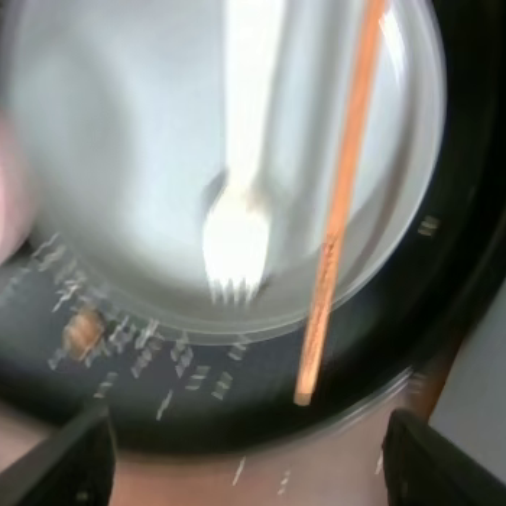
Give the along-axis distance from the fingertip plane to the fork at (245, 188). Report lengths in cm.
13.3 centimeters
